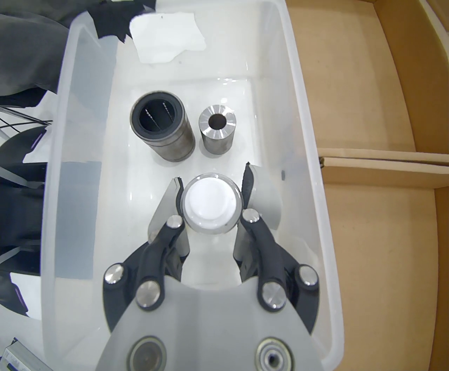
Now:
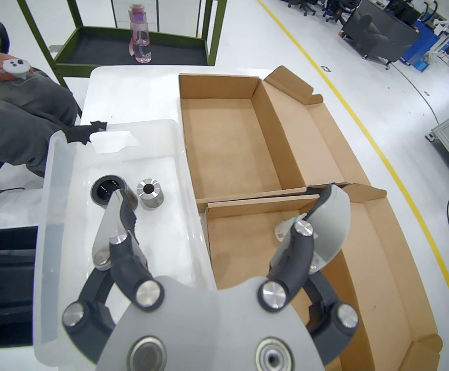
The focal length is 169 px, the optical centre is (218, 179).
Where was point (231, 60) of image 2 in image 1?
out of view
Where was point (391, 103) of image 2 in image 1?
out of view
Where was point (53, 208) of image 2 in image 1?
[76, 137]
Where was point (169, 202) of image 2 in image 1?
[241, 150]
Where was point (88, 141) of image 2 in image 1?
[128, 34]
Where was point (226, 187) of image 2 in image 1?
[330, 137]
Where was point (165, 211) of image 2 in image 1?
[233, 163]
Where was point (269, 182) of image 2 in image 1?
[399, 138]
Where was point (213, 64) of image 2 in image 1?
out of view
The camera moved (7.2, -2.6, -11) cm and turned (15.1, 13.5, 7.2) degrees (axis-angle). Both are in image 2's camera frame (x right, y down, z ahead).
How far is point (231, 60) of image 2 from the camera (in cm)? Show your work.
In image 1: out of view, so can't triangulate
Depth ≈ 159.7 cm
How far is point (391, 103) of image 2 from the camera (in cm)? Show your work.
In image 1: out of view, so can't triangulate
Depth ≈ 197.5 cm
